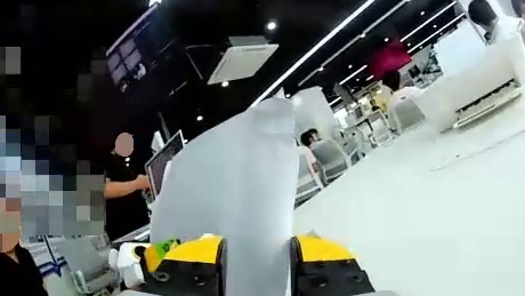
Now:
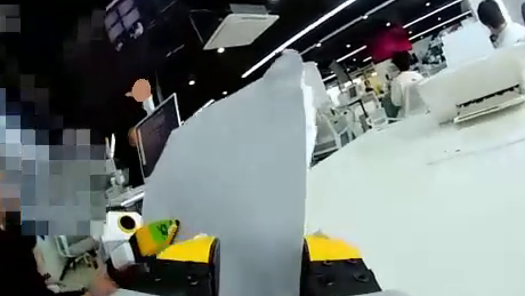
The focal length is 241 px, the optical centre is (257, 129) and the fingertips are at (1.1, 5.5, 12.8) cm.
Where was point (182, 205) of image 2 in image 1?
[185, 226]
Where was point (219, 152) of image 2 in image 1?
[213, 176]
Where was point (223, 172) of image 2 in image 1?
[217, 192]
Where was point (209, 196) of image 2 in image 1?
[207, 213]
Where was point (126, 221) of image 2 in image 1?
[138, 249]
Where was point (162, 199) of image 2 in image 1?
[167, 222]
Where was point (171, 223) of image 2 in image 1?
[176, 240]
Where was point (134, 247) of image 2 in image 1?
[143, 267]
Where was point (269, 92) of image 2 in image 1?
[256, 117]
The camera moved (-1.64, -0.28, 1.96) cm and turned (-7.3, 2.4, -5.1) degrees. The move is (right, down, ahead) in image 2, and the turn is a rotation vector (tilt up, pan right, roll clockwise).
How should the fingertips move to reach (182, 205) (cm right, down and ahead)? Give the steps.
In image 1: (185, 226)
Lens distortion: too large to triangulate
Depth ≈ 18.6 cm
Right of the camera ≈ -6.3 cm
Down from the camera ≈ 6.2 cm
Offset = (right, down, depth) - fingertips = (-6.3, 6.2, 18.6) - (1.1, 5.5, 12.8) = (-7.4, 0.7, 5.8) cm
If I closed now, would that point be between the fingertips? no
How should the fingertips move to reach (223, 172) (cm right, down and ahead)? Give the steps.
In image 1: (217, 192)
Lens distortion: small
Without the rotation = (217, 192) rotated by (7.3, -2.4, 5.1) degrees = (204, 156)
Shift in x = 204 - 223 = -19 px
Pixels from centre = 204 - 257 = -53 px
Depth = (focal length × move right - pixels from centre × move ahead) / shift = (241 × (-1.64) - (-53) × 1.96) / (-19) = (-395.24 - (-103.88)) / (-19) = -291.36 / (-19) = 15.3 cm
Right of the camera = (x - centre x) × depth / focal length = (223 - 257) × 15.3 / 241 = -2.2 cm
Down from the camera = (y - centre y) × depth / focal length = (172 - 129) × 15.3 / 241 = 2.7 cm
Offset = (right, down, depth) - fingertips = (-2.2, 2.7, 15.3) - (1.1, 5.5, 12.8) = (-3.3, -2.8, 2.5) cm
If I closed now, would that point be between the fingertips? no
